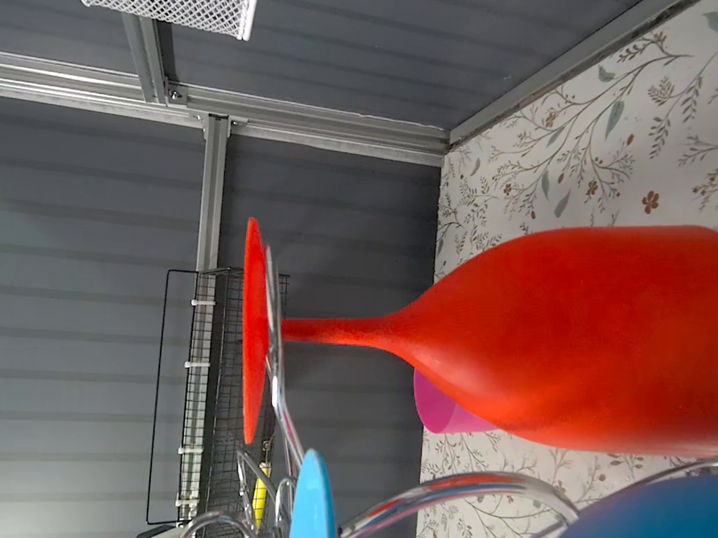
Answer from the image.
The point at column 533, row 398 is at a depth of 16.3 cm.
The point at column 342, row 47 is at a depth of 60.8 cm.
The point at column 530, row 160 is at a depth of 60.2 cm.
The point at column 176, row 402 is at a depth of 72.4 cm.
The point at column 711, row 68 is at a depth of 40.6 cm.
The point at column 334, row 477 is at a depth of 79.6 cm.
